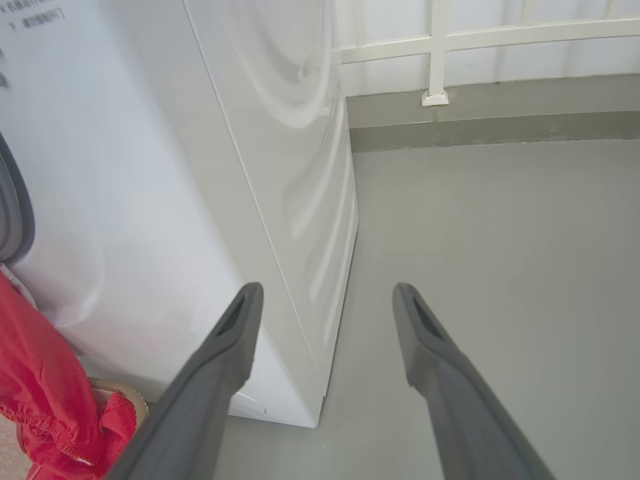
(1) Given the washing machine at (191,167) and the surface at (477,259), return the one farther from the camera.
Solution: surface at (477,259)
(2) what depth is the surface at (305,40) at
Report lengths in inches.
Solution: 12.7
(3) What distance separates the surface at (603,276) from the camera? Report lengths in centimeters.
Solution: 50.0
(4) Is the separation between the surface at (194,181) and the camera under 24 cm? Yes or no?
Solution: Yes.
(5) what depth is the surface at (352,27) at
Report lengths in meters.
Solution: 0.821
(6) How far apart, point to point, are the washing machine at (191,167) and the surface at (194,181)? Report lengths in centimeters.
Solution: 0.7
